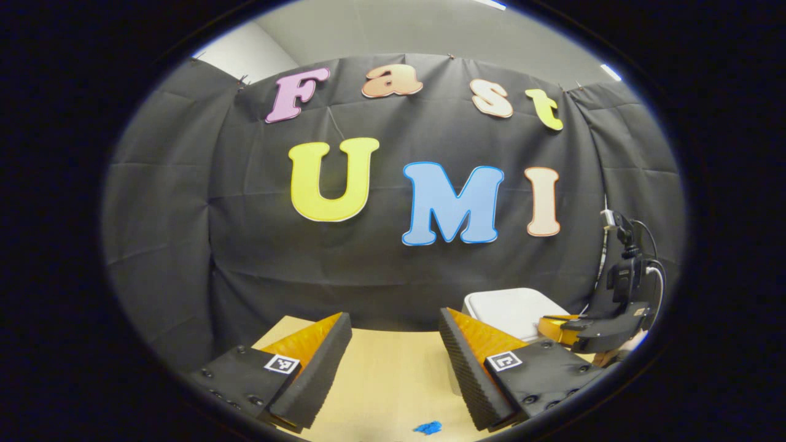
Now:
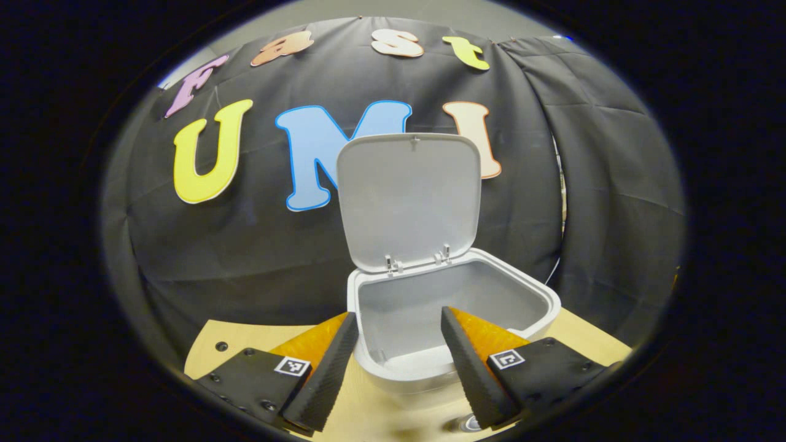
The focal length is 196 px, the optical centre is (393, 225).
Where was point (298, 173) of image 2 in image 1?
[416, 217]
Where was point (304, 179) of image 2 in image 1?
[420, 222]
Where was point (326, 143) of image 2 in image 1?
[440, 197]
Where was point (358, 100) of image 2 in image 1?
[466, 163]
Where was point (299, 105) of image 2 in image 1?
[421, 159]
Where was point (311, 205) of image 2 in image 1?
[420, 242]
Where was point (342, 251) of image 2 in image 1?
[433, 279]
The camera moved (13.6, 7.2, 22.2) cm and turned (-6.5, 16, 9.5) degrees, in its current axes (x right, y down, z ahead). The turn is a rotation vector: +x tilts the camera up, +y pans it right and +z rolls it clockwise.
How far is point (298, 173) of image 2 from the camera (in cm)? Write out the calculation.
In image 1: (416, 217)
Lens distortion: too large to triangulate
Depth: about 46.9 cm
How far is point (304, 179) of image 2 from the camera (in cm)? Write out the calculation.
In image 1: (420, 222)
Lens distortion: too large to triangulate
Depth: about 47.8 cm
